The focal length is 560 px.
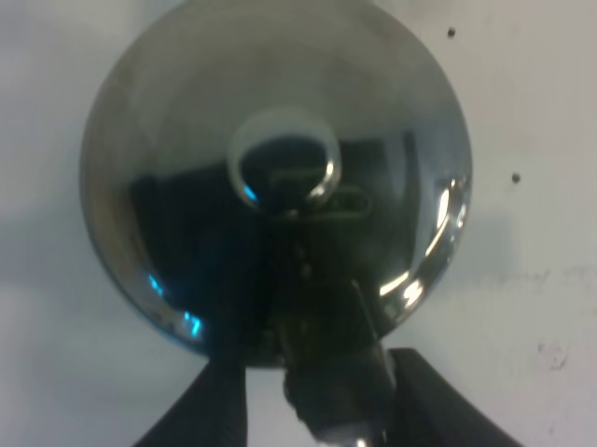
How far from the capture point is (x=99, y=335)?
0.650 feet

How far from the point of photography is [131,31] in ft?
0.66

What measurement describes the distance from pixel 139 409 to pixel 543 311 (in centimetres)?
14.4

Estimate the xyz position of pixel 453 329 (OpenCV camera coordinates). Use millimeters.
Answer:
(52, 36, 198)

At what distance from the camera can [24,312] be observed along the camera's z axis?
198mm

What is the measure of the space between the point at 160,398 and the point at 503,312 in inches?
4.83

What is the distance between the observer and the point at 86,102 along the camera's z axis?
0.20 m

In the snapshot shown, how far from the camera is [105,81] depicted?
0.20 m

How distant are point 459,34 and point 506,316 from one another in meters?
0.10

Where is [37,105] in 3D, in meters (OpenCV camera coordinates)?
(-0.093, -0.043, 0.199)

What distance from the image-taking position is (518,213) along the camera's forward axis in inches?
7.84

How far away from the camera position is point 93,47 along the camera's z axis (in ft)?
0.66

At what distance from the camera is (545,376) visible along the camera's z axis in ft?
0.65

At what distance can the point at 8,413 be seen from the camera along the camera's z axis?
0.648 ft

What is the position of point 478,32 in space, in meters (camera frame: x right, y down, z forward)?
(0.062, -0.069, 0.201)

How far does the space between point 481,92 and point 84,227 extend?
0.482 feet

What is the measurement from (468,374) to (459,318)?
0.02 m

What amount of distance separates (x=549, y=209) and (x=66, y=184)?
16.9 cm
